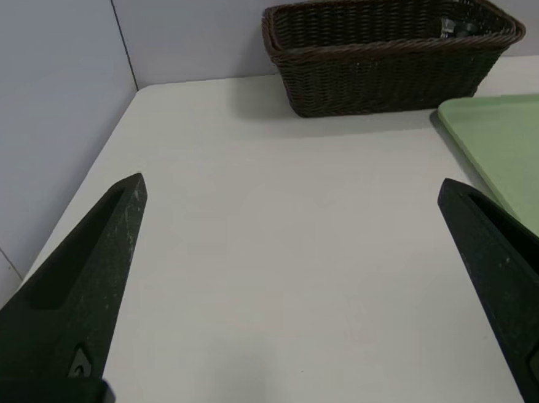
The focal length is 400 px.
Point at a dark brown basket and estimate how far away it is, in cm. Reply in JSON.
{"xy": [361, 55], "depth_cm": 43.2}
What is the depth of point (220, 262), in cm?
33.8
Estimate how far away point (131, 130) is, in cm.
54.6
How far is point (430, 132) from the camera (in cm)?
47.4
